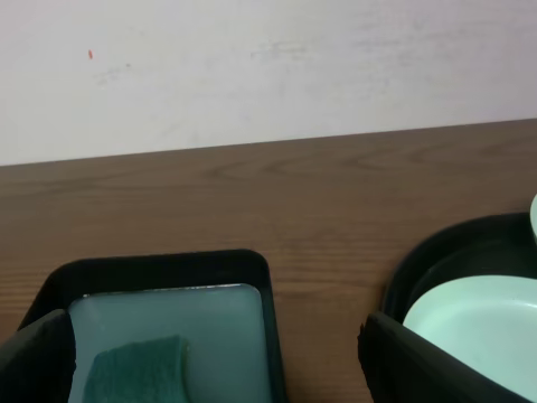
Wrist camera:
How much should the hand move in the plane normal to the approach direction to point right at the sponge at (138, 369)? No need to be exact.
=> Left: 5 centimeters, down: 14 centimeters
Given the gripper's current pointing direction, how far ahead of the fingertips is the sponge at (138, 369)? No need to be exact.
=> 10 centimeters
